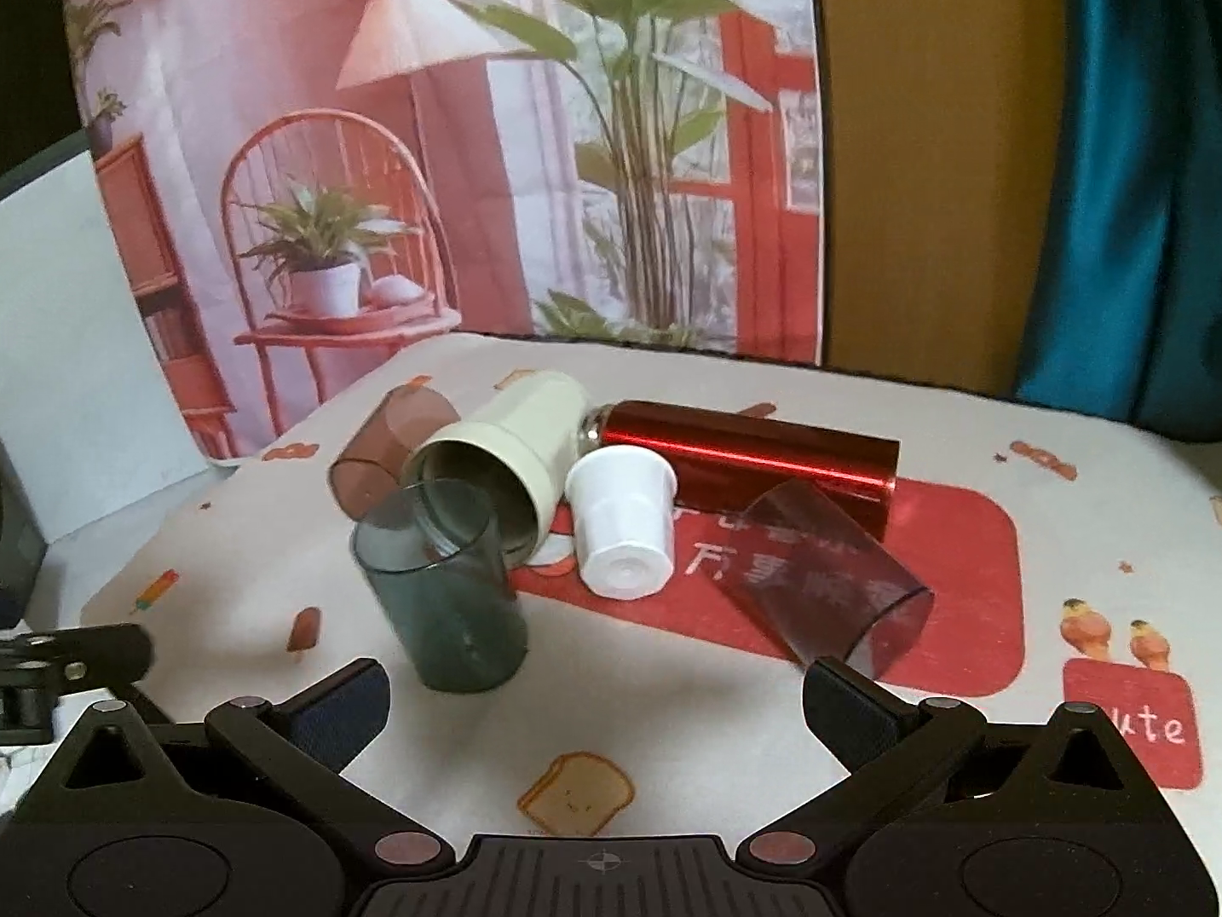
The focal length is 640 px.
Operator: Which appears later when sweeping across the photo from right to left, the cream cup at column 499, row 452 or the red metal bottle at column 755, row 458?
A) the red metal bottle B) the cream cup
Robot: B) the cream cup
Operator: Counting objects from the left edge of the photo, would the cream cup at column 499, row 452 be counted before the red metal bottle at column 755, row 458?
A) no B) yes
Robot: B) yes
